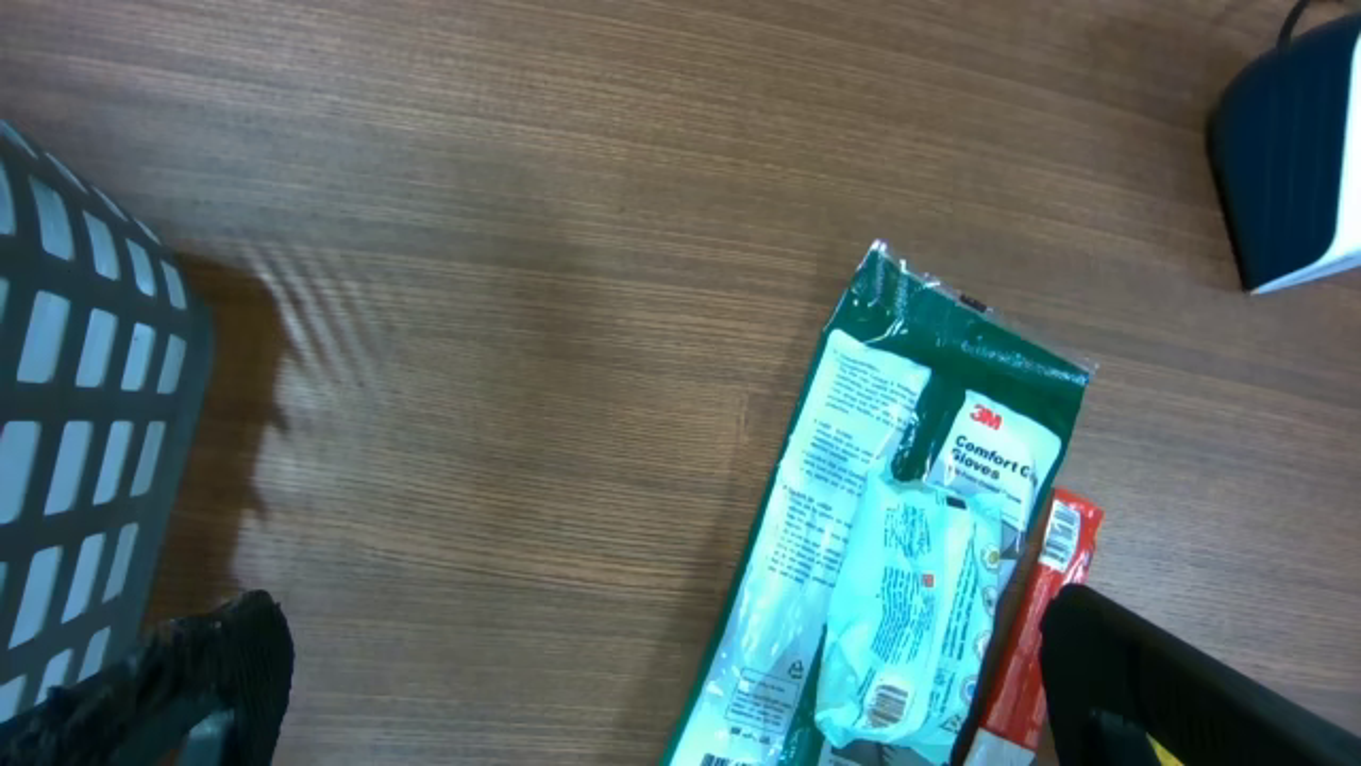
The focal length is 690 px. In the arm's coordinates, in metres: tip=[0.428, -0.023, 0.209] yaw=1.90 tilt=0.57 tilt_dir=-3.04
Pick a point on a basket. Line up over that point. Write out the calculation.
Basket: at (86, 428)
Going straight down, the gripper lands at: (609, 507)
Error right in the image: about -0.158 m
Error up in the image: about 0.030 m
Image right, in the arm's axes = (cos(yaw), sin(yaw)) = (cos(1.90), sin(1.90)) = (-0.323, 0.946)
Image up, in the arm's axes = (-sin(yaw), cos(yaw)) = (-0.946, -0.323)
Move = error right * image right + error up * image up = -0.158 * (-0.323, 0.946) + 0.030 * (-0.946, -0.323) = (0.023, -0.159) m
Goal = tip + move = (0.428, -0.023) + (0.023, -0.159) = (0.451, -0.182) m
Distance to move = sqrt(0.023^2 + (-0.159)^2) = 0.161 m
Lined up before the move (within 0.02 m)? 0.161 >= 0.02, so no
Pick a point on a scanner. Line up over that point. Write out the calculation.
Scanner: at (1296, 171)
Going straight down, the gripper lands at: (609, 507)
Error right in the image: about 0.319 m
Error up in the image: about 0.160 m
Image right, in the arm's axes = (cos(yaw), sin(yaw)) = (cos(1.90), sin(1.90)) = (-0.323, 0.946)
Image up, in the arm's axes = (-sin(yaw), cos(yaw)) = (-0.946, -0.323)
Move = error right * image right + error up * image up = 0.319 * (-0.323, 0.946) + 0.160 * (-0.946, -0.323) = (-0.254, 0.250) m
Goal = tip + move = (0.428, -0.023) + (-0.254, 0.250) = (0.174, 0.227) m
Distance to move = sqrt((-0.254)^2 + 0.250^2) = 0.356 m
Lined up before the move (within 0.02 m)? 0.356 >= 0.02, so no
